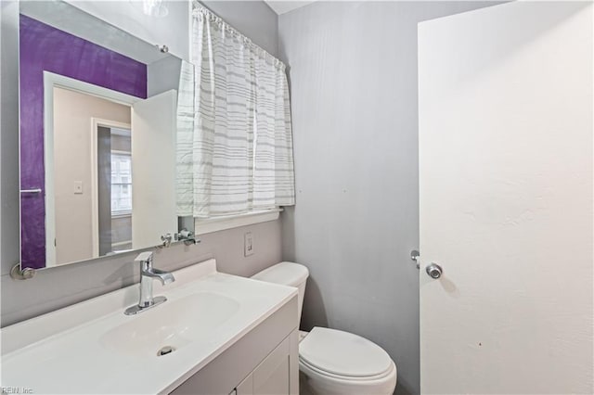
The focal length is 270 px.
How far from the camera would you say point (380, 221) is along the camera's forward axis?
1.52 metres

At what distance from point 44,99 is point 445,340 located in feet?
5.50

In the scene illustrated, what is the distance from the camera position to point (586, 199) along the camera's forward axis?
969mm

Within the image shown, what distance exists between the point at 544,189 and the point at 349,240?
0.90m

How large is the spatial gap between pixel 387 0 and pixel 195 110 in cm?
119

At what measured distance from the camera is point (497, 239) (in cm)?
109

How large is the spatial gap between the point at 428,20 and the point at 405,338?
1.61 metres

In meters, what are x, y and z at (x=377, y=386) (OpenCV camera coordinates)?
(0.33, 0.78, 1.12)

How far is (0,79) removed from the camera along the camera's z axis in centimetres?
69

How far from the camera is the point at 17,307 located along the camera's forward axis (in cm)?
71

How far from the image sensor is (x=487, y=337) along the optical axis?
1.13 meters

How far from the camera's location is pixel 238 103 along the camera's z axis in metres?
1.38

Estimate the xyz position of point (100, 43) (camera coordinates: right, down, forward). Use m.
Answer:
(-0.63, -0.50, 0.88)

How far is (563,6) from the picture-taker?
0.98 metres

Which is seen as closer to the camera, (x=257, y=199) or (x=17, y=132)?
(x=17, y=132)

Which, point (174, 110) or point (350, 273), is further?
point (350, 273)

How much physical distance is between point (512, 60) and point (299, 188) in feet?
3.87

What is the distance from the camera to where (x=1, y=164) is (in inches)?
27.3

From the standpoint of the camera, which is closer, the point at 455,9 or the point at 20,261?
the point at 20,261

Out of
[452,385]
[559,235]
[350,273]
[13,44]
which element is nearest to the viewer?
[13,44]

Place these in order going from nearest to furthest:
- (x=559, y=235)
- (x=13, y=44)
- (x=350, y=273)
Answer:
1. (x=13, y=44)
2. (x=559, y=235)
3. (x=350, y=273)

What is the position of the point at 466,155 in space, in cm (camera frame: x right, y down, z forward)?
(70, -17, 112)

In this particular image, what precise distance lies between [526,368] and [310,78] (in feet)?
5.72
